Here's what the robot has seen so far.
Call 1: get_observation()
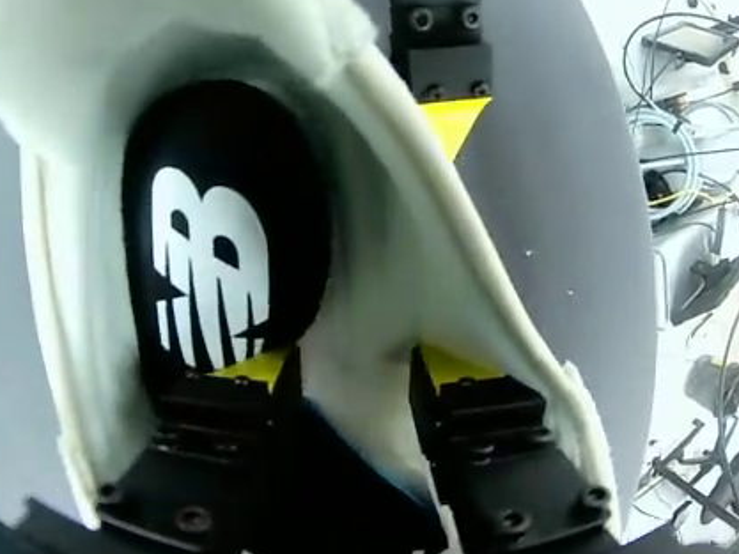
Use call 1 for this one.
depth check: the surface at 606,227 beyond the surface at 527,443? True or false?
True

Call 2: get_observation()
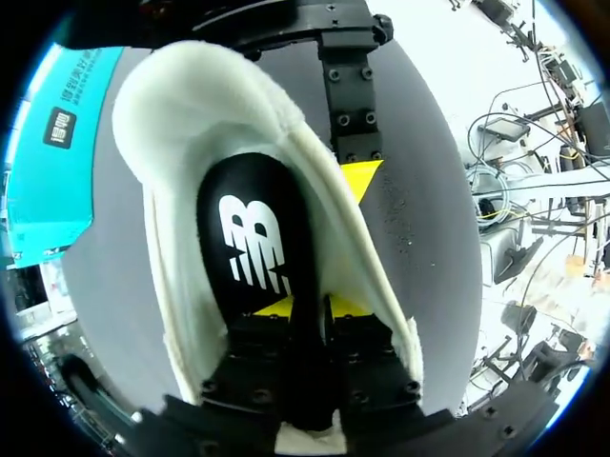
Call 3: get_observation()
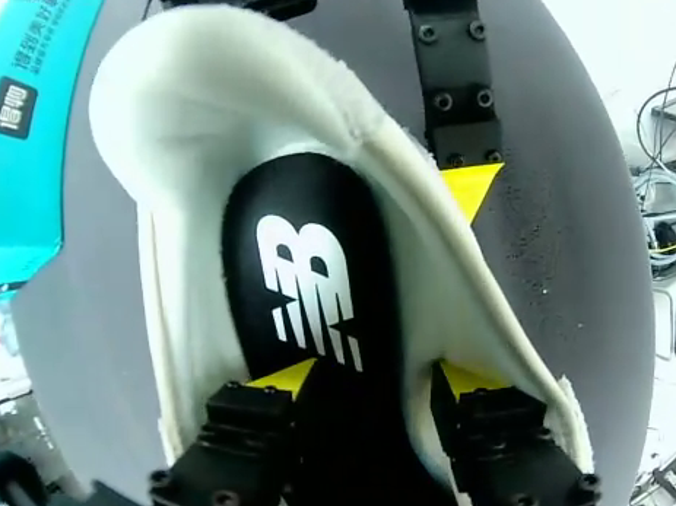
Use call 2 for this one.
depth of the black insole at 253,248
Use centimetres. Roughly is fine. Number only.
10

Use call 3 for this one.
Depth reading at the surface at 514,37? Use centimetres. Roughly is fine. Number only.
12

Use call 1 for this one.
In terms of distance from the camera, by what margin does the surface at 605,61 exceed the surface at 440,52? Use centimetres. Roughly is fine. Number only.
6

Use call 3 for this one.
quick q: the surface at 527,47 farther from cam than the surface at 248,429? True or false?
True

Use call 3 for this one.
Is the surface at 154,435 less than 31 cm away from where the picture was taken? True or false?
True

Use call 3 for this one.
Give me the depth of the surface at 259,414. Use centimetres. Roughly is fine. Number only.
7

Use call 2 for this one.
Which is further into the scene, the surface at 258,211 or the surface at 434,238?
surface at 434,238

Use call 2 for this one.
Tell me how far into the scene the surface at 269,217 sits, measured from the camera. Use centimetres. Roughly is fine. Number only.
9

